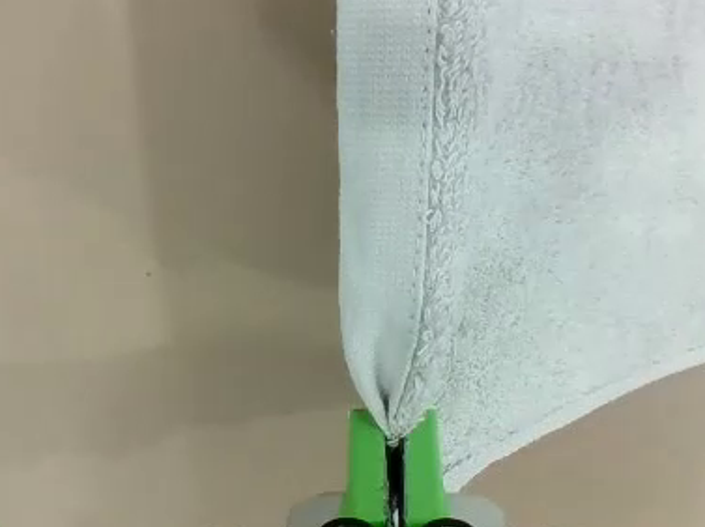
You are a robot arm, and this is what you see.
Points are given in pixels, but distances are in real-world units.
The Euclidean distance from the spot at (60, 398) to the spot at (365, 458) measures 0.130 meters.
The distance from the camera to the spot at (195, 21) exceeds that to the spot at (395, 238) by 0.030 meters.
The spot at (210, 21) has a depth from the camera of 0.167 meters.
The image puts the spot at (677, 172) at a depth of 0.180 meters.
Measured from the camera, the spot at (365, 458) is 0.128 meters away.
Depth-wise, of the spot at (60, 398) and the spot at (685, 66), the nearer is the spot at (685, 66).
The spot at (685, 66) lies at a distance from the spot at (677, 172) of about 0.032 meters.
